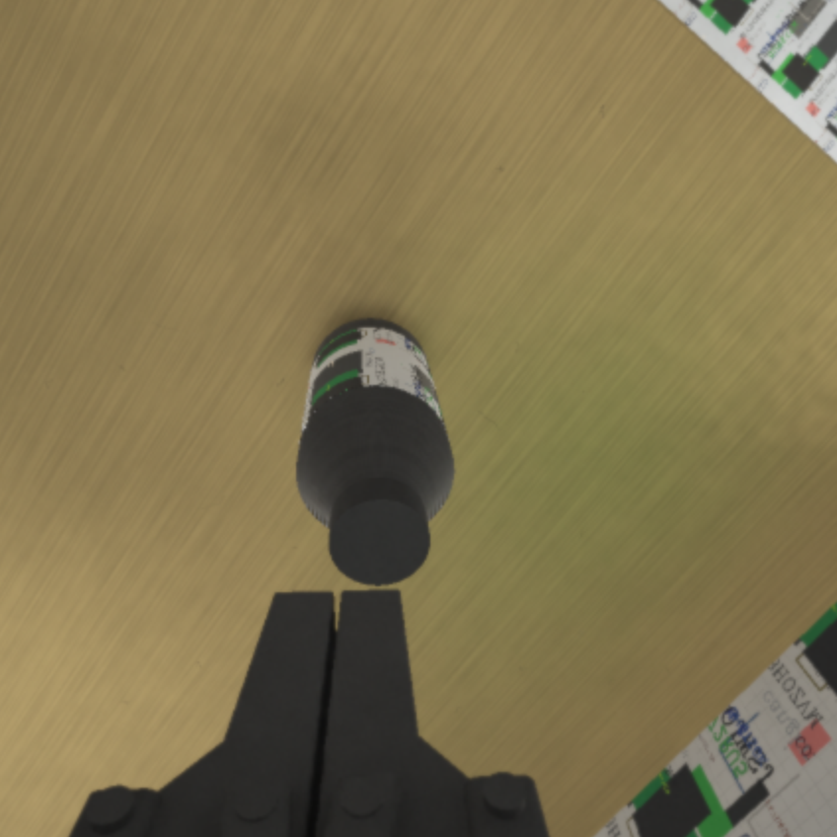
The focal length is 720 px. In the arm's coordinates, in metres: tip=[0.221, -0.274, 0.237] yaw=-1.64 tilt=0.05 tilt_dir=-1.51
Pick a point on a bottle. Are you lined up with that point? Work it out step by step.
Bottle: at (374, 451)
Going straight down, the gripper lands at: (349, 283)
Gap right in the image: about 0.007 m
Gap up in the image: about -0.026 m
Image right, in the arm's axes = (cos(yaw), sin(yaw)) = (cos(-1.64), sin(-1.64)) = (-0.069, -0.998)
Image up, in the arm's axes = (-sin(yaw), cos(yaw)) = (0.998, -0.069)
Move = gap right * image right + gap up * image up = 0.007 * (-0.069, -0.998) + (-0.026) * (0.998, -0.069) = (-0.026, -0.005) m
Goal = tip + move = (0.221, -0.274) + (-0.026, -0.005) = (0.195, -0.279) m
Length of the move = sqrt((-0.026)^2 + (-0.005)^2) = 0.026 m
Lined up (within 0.02 m)? 0.026 >= 0.02, so no
